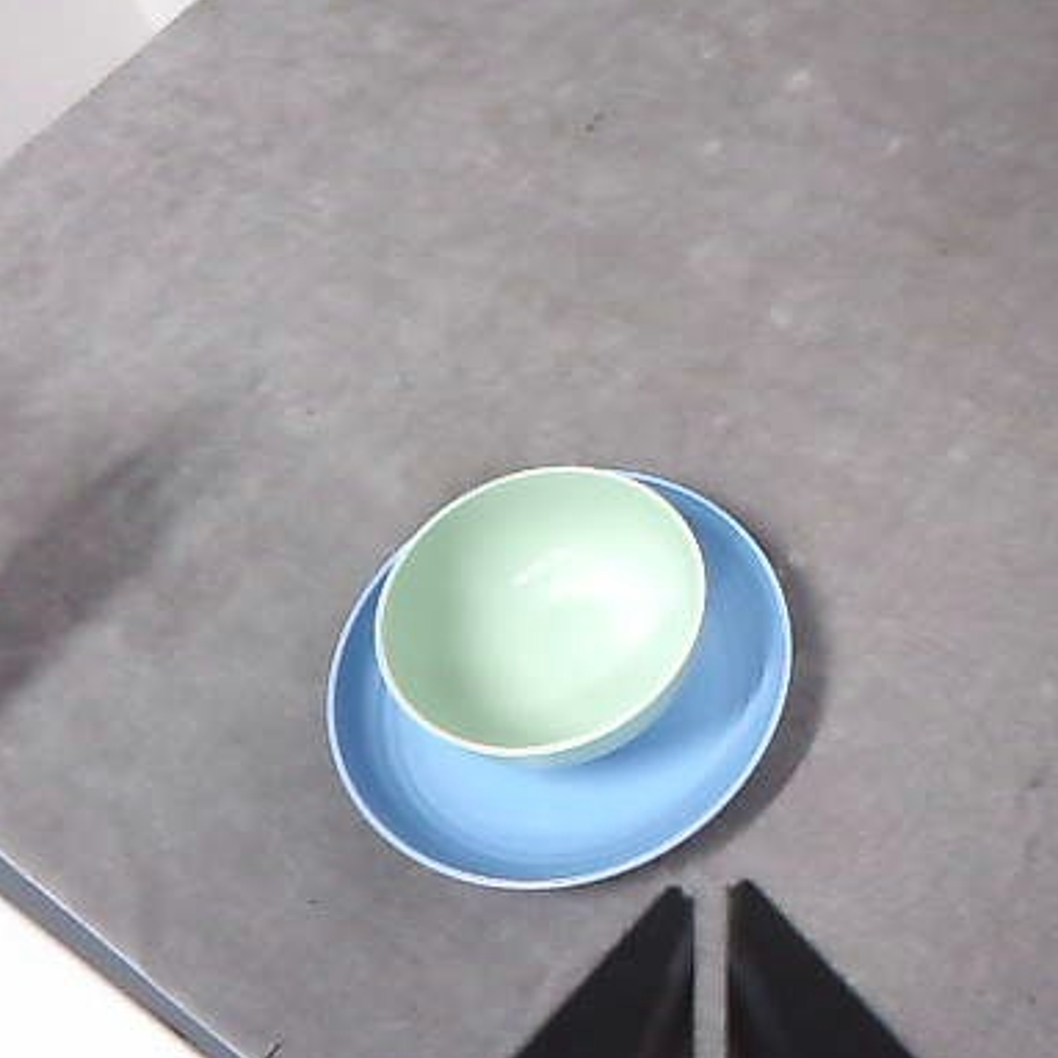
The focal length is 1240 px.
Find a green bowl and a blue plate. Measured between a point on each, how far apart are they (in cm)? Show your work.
Green bowl: at (537, 617), depth ≈ 54.0 cm
Blue plate: at (482, 819), depth ≈ 50.9 cm
Difference across the image ≈ 8.5 cm
Depth difference = 54.0 − 50.9 = 3.1 cm
Total distance = √(difference across the image² + depth difference²) = √(8.5² + 3.1²) = 9.0 cm
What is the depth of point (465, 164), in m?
0.71
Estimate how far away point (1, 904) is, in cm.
53.1
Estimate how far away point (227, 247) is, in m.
0.71
